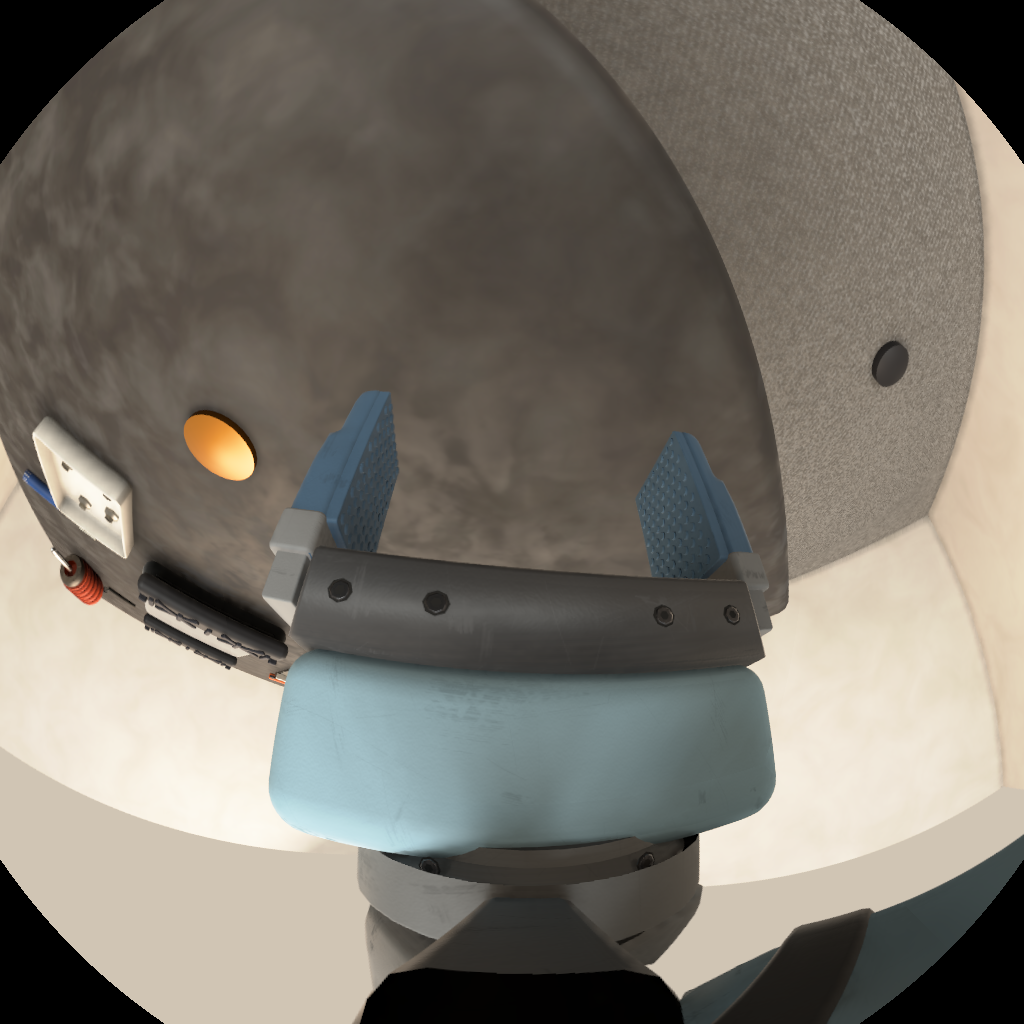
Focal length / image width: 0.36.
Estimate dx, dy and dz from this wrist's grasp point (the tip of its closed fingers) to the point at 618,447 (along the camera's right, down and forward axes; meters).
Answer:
(0.043, -0.008, 0.037)

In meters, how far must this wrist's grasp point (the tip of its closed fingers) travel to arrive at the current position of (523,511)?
0.080

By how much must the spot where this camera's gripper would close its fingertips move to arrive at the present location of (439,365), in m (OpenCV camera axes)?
(-0.034, -0.035, 0.006)

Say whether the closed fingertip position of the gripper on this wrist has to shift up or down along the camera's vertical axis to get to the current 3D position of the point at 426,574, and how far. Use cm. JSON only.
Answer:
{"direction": "down", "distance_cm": 3.3}

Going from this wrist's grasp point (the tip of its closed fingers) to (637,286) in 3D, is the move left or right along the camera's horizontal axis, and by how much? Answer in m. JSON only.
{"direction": "right", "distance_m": 0.037}

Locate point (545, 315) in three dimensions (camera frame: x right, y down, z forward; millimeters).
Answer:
(12, -69, 118)

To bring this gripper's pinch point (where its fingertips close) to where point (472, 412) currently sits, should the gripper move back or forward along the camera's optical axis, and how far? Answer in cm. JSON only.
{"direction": "forward", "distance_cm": 2.4}

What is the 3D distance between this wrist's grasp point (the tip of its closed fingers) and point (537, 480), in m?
0.057

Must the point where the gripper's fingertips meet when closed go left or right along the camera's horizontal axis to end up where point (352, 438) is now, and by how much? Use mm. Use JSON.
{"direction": "left", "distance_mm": 49}

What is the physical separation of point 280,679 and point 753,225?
1.565 metres

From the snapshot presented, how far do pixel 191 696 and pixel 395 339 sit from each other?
9.010 ft

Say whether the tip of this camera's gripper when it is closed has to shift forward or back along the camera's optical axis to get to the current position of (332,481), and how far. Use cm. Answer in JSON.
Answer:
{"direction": "back", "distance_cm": 4.6}

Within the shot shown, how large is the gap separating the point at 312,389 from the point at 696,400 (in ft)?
0.547

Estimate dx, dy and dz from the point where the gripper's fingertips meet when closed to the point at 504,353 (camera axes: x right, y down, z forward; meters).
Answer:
(-0.009, -0.037, 0.001)

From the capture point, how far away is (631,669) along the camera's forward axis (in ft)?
0.196

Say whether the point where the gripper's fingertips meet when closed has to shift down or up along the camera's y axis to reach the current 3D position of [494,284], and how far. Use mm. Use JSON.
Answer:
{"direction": "up", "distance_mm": 54}

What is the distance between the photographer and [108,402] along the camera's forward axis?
12.9 centimetres

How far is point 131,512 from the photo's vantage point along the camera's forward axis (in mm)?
215

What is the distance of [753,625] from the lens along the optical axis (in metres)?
0.067

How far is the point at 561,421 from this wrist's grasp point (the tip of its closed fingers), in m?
0.035
